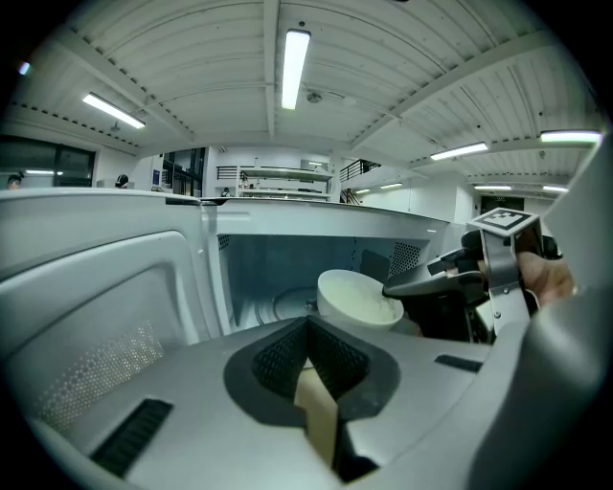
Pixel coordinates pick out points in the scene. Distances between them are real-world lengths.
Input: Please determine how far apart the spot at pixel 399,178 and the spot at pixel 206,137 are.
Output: It's about 6193 mm.
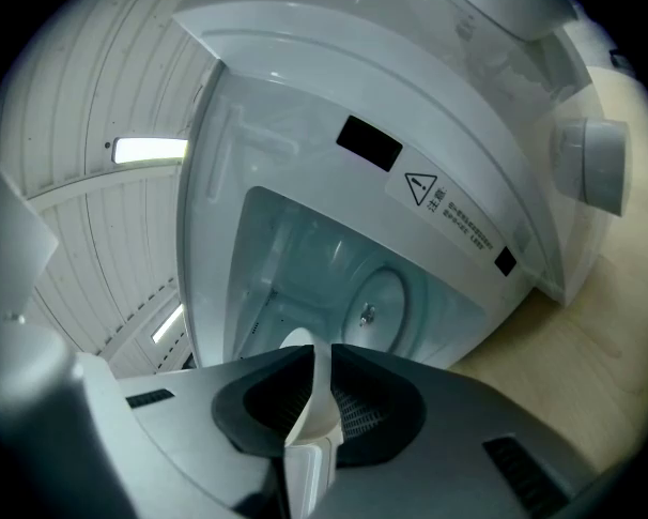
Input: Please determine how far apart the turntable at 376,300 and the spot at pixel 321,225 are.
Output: It's about 184 mm.
